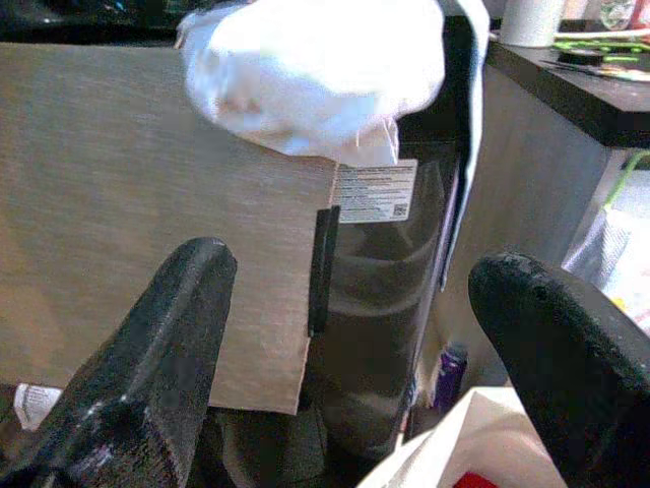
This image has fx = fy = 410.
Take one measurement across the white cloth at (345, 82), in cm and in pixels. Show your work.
Actual span: about 15.5 cm
Edge pixels: (186, 82), (442, 82)
Span in the image = 442 - 186 = 256 px
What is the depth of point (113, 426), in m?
0.054
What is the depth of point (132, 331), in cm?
6.5
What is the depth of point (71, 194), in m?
0.300
